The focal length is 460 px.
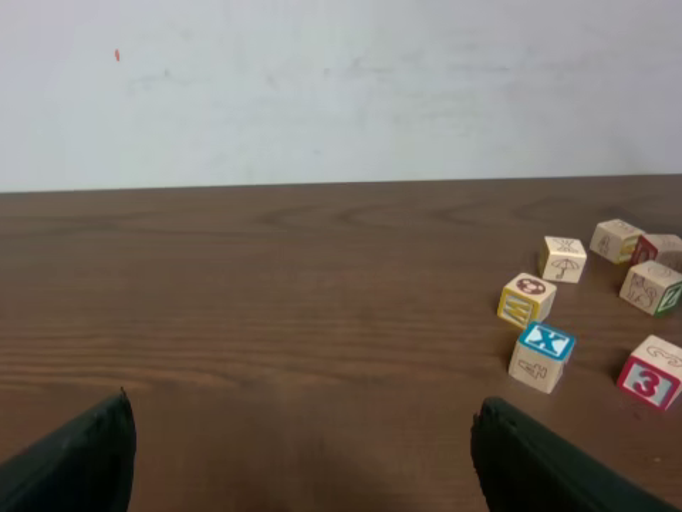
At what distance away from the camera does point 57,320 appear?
14.45 inches

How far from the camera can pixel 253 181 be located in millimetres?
600

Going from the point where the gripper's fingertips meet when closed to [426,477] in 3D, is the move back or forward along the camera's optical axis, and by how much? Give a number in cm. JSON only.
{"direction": "forward", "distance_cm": 16.7}

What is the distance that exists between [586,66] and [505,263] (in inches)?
11.23

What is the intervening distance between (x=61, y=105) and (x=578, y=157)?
65.1 cm

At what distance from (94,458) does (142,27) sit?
0.54 m

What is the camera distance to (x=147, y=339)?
0.35 m

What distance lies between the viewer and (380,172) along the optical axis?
607 mm

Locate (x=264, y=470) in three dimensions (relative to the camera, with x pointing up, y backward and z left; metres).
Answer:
(-0.123, -0.261, 0.044)

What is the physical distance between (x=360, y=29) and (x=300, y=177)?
188 mm

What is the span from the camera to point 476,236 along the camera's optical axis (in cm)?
49.5

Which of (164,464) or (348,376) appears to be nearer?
(164,464)

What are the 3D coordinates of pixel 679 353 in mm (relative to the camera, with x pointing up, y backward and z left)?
(-62, -307, -214)

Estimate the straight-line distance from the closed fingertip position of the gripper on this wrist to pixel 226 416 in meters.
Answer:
0.22

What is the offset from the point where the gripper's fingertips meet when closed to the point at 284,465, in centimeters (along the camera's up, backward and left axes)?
(-8.7, -16.9, 2.4)

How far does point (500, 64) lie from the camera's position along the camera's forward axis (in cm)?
55.0

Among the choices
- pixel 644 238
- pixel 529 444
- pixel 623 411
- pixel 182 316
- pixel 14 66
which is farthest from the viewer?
pixel 14 66

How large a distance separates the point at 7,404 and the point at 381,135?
1.545ft

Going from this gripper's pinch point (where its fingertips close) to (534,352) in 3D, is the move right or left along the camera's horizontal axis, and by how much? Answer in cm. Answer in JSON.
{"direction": "right", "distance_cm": 13.3}

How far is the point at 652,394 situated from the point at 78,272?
18.59 inches

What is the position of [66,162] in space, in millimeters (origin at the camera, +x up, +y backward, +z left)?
(120, -568, 355)

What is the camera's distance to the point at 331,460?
268 millimetres

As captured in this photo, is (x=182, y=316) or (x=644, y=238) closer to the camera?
(x=182, y=316)

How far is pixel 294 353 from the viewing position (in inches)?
13.45

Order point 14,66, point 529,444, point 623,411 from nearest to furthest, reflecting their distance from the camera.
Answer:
point 529,444
point 623,411
point 14,66

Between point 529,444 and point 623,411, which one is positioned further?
point 623,411

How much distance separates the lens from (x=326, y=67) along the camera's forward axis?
535 mm
